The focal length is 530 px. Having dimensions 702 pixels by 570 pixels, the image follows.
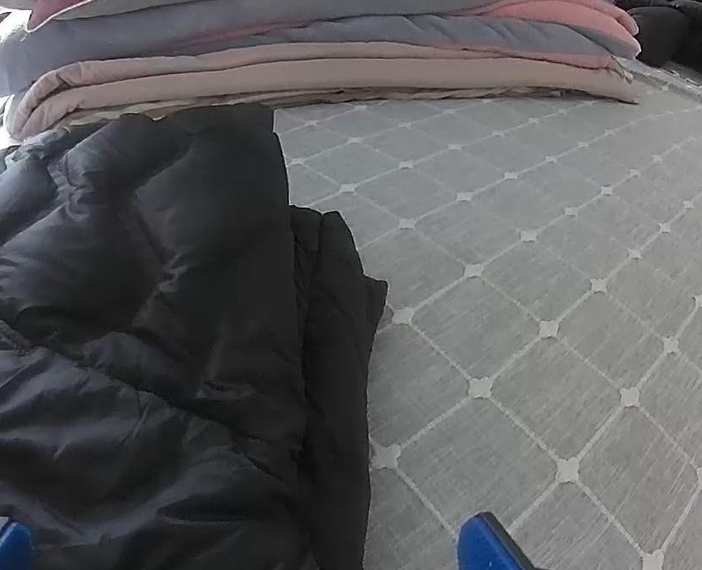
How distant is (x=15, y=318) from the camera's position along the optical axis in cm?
17.5

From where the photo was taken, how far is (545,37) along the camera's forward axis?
0.614 meters

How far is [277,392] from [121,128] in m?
0.190

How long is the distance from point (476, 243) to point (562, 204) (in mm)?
115

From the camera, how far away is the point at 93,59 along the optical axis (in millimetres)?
548

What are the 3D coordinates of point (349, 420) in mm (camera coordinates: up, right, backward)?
(-53, 0, -201)

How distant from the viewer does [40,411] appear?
0.473 feet

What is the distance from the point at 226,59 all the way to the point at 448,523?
549 mm

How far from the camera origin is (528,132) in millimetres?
556

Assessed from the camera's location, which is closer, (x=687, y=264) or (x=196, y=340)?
(x=196, y=340)

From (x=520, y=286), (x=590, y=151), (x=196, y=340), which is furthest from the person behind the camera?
(x=590, y=151)

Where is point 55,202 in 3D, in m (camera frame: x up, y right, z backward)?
(0.045, -0.140, -0.225)

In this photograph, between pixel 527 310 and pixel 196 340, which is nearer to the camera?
pixel 196 340

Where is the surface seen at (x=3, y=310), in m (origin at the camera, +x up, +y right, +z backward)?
(-0.005, -0.137, -0.177)

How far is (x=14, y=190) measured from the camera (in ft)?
0.756

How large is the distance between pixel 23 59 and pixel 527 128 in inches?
24.40

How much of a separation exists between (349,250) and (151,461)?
186mm

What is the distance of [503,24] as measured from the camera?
609 millimetres

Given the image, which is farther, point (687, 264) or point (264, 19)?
point (264, 19)

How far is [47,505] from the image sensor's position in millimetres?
125

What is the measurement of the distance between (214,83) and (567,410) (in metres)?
0.506

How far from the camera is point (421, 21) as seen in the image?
0.603 metres

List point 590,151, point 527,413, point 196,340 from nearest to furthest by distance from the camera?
point 196,340 → point 527,413 → point 590,151
